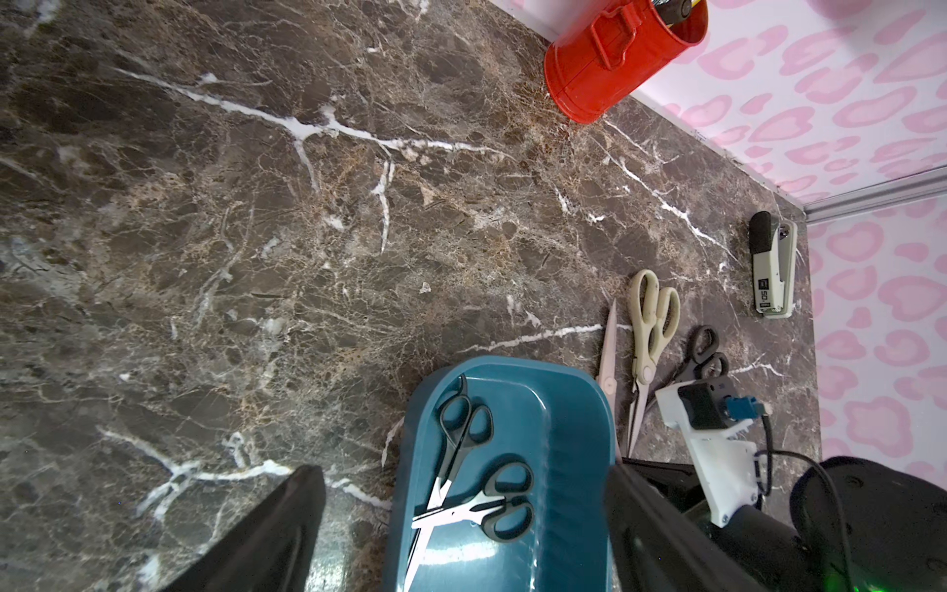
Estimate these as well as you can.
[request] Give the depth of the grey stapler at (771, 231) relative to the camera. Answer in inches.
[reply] 19.7 inches from the camera.
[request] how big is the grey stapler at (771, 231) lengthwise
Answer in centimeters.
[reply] Around 14.5 centimeters long.
